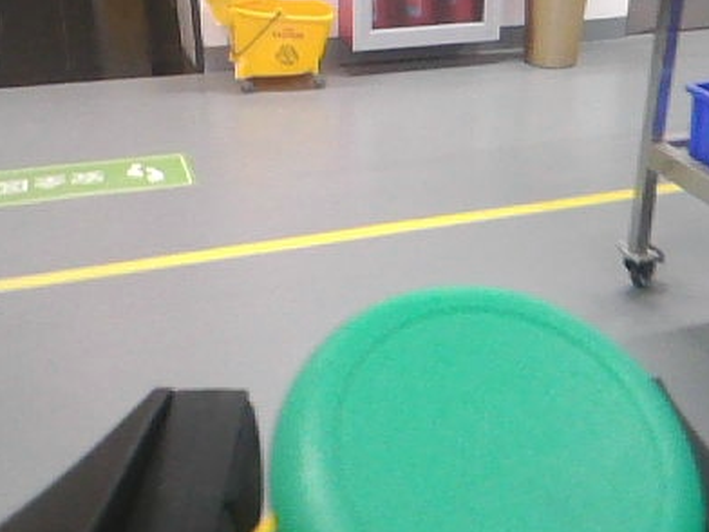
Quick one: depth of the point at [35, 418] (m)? about 1.81m
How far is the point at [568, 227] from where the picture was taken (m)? about 2.52m
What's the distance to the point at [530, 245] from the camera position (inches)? about 96in
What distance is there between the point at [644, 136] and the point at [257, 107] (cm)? about 181cm
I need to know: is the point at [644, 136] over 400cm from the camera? no
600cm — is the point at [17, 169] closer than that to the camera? yes
